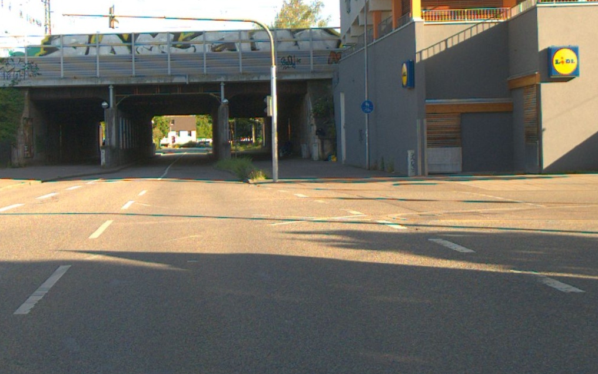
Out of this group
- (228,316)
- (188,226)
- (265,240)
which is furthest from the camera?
(188,226)

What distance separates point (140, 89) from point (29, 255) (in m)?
55.8

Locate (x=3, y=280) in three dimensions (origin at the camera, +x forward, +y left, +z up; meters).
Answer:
(10.40, 3.28, -1.00)

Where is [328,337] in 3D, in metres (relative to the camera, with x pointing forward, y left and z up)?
(7.59, -0.22, -1.12)

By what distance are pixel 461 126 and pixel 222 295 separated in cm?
2881

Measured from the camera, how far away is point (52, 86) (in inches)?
2557

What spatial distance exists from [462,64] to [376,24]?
764 centimetres

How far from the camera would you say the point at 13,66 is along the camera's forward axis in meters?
64.8

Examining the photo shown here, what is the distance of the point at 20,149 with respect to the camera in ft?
204

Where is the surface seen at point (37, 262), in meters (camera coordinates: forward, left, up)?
(11.91, 3.32, -0.93)

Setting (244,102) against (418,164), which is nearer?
(418,164)

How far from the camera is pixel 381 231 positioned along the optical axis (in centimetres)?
1520

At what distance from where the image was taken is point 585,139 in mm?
33425

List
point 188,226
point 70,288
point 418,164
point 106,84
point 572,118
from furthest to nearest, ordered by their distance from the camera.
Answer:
point 106,84
point 418,164
point 572,118
point 188,226
point 70,288

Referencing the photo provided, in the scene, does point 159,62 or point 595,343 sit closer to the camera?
point 595,343

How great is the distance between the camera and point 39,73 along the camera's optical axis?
65037 millimetres

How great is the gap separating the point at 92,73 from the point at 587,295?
59.1 meters

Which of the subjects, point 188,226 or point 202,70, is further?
point 202,70

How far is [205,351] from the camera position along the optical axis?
7.17 meters

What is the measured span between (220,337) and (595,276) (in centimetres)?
496

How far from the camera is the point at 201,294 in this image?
31.0 feet

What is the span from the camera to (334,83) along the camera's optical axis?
211 ft

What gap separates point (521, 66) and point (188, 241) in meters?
24.1
